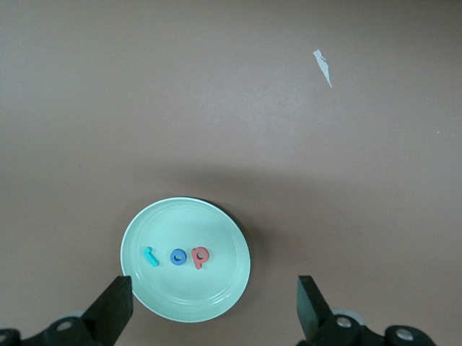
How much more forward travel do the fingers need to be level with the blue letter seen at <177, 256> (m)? It's 0.268 m.
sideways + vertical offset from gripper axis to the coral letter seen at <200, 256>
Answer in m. To center the coral letter seen at <200, 256> on the tool axis, the gripper moves 0.041 m left and 0.086 m down.
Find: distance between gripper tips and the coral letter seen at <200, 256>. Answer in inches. The coral letter seen at <200, 256> is 11.1 in away.
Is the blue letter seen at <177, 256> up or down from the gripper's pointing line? In gripper coordinates, pointing straight at the blue letter seen at <177, 256> requires the gripper to move down.
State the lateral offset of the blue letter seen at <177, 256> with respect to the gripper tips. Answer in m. Looks like 0.077 m left.
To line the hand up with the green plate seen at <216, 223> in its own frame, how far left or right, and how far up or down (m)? In the gripper frame, pointing the fingers straight at the green plate seen at <216, 223> calls for a shift of 0.015 m left and 0.033 m down.
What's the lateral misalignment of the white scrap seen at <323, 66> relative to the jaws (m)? Approximately 0.134 m right.
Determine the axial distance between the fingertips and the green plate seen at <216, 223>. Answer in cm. The green plate seen at <216, 223>: 25.7 cm.
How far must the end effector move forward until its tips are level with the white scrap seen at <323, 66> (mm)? Approximately 238 mm.
